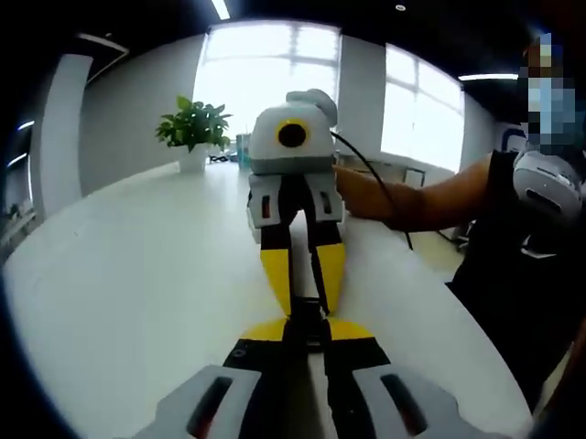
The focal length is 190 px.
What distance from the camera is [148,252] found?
0.607 feet

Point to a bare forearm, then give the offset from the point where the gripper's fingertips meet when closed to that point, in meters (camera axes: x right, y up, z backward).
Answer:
(430,197), offset (0.253, 0.114, -0.188)

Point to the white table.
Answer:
[137, 303]

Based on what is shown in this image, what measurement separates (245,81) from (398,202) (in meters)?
2.392

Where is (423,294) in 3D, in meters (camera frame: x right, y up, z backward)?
(0.123, -0.066, -0.161)

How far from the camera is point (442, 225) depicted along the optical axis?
0.311 m

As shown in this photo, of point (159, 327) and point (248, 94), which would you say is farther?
point (248, 94)

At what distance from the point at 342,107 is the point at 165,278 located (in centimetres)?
240.6

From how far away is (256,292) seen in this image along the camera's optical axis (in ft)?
0.520

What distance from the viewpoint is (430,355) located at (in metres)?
0.098

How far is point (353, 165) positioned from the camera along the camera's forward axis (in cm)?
211.0

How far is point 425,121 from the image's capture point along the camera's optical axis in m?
2.056

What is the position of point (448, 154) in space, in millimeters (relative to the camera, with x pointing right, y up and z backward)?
(2348, 1216, -2275)

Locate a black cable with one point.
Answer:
[376,176]

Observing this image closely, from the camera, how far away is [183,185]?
498 mm

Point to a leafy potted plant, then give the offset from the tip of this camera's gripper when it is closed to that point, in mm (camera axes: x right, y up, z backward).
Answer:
(194, 127), offset (-448, 481, -518)

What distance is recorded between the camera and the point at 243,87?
1.772 meters

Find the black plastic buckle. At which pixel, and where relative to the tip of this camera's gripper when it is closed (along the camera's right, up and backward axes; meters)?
[307,321], offset (0.006, -0.013, 0.001)

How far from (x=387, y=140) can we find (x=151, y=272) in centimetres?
266.1

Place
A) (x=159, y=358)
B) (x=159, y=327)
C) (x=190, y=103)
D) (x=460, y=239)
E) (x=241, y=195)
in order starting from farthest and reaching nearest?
(x=460, y=239) > (x=190, y=103) > (x=241, y=195) > (x=159, y=327) > (x=159, y=358)

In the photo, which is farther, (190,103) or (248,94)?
(248,94)

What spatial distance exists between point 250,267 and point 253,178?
89 mm
